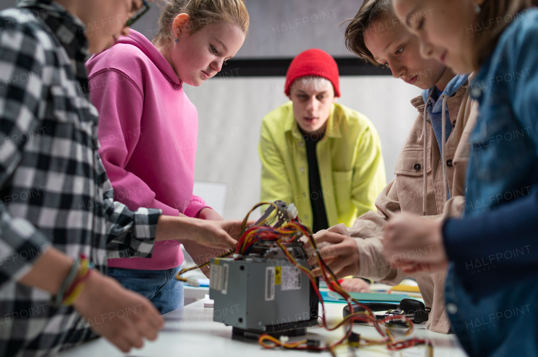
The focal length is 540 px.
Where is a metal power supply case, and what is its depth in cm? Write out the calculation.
Pixel: (262, 295)
Edge pixels: (210, 284), (317, 308)
Apparent size = √((317 - 210)² + (308 - 284)²) = 110 px
Physical size ≈ 16.6 cm
Distance from the camera = focal length · physical size / apparent size = 540 · 16.6 / 110 = 81.5 cm
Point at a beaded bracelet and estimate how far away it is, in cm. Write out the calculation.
Pixel: (75, 281)
Edge pixels: (62, 303), (87, 258)
Apparent size = √((87 - 62)² + (303 - 258)²) = 51 px
Physical size ≈ 5.7 cm
Distance from the camera = focal length · physical size / apparent size = 540 · 5.7 / 51 = 60.4 cm
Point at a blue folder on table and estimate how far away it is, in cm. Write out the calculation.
Pixel: (364, 297)
Edge pixels: (321, 297), (418, 299)
Apparent size = √((418 - 321)² + (299 - 297)²) = 97 px
Physical size ≈ 22.4 cm
Distance from the camera = focal length · physical size / apparent size = 540 · 22.4 / 97 = 124.7 cm
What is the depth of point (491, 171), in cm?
64.8
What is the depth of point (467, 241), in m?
0.587
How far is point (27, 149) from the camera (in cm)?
63.5
